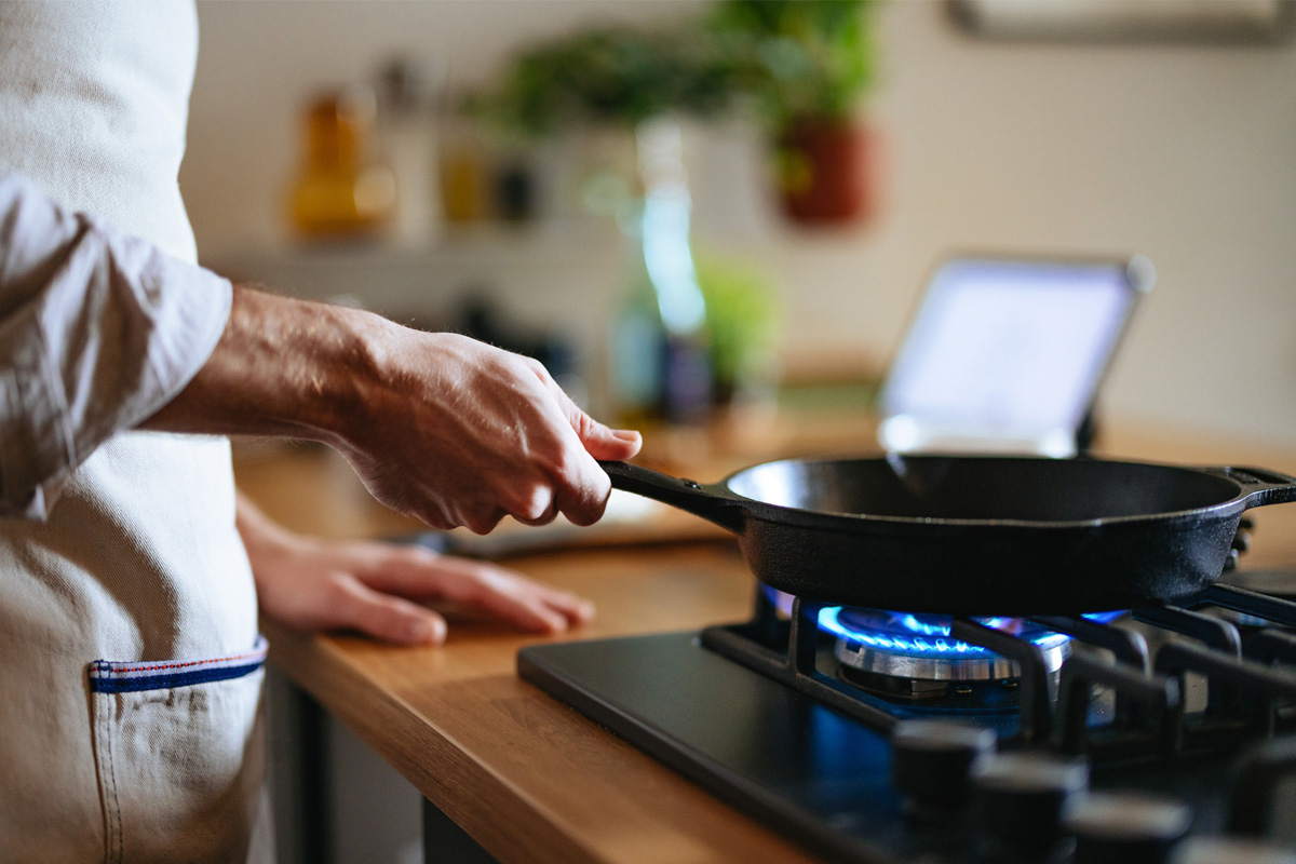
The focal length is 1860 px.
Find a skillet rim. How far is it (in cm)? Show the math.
Pixel: (980, 524)
Edges: (712, 485), (1249, 496)
Size in the image = sqrt((1249 - 712)^2 + (496 - 485)^2) = 537 px
Real size ≈ 25.9 cm
Distance from the camera = focal length * real size / size in the image = 1860 * 25.9 / 537 = 89.7 cm
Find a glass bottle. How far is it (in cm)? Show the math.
Pixel: (661, 296)
Edges: (659, 119), (663, 420)
Size in the image = sqrt((663 - 659)^2 + (420 - 119)^2) = 301 px
Real size ≈ 29.6 cm
Distance from the camera = focal length * real size / size in the image = 1860 * 29.6 / 301 = 182.9 cm
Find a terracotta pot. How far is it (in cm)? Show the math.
Pixel: (827, 173)
Edges: (815, 123), (837, 221)
Size in the image = sqrt((837 - 815)^2 + (221 - 123)^2) = 100 px
Real size ≈ 11.5 cm
Distance from the camera = focal length * real size / size in the image = 1860 * 11.5 / 100 = 213.9 cm
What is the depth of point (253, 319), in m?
0.90
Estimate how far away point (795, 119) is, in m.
2.12
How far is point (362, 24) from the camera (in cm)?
193.2
